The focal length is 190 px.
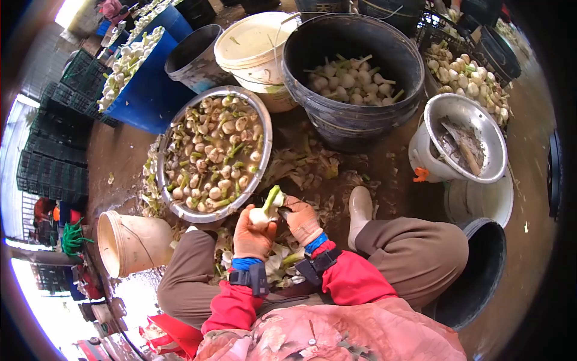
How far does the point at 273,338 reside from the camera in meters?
0.18

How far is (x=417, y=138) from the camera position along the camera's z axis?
51.1cm

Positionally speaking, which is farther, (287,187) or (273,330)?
(287,187)

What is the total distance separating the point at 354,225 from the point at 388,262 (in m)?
0.28

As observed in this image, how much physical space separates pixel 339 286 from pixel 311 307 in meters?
0.07

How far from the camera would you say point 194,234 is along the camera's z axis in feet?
1.81

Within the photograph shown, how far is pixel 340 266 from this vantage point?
0.32m

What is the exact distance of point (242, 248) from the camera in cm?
38.7

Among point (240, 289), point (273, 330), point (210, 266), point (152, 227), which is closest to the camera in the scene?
point (273, 330)

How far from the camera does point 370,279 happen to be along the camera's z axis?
0.877 ft

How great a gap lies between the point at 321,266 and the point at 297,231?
9.4cm

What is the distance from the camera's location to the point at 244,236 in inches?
15.67

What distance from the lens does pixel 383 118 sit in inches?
12.88

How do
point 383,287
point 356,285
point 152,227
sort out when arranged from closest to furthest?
point 383,287, point 356,285, point 152,227

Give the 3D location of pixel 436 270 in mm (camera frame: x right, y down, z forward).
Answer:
(251, 152, 186)

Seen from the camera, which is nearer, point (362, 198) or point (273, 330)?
point (273, 330)

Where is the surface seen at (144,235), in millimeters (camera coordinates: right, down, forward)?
(-612, 267, 625)

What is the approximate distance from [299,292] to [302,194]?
1.194 feet

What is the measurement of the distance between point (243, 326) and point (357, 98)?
0.69m

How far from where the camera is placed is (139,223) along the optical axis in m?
0.65

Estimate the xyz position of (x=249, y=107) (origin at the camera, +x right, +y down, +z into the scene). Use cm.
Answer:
(-12.1, -26.2, 67.2)

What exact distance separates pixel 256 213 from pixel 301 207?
0.346 ft

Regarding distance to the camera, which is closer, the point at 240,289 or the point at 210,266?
the point at 240,289
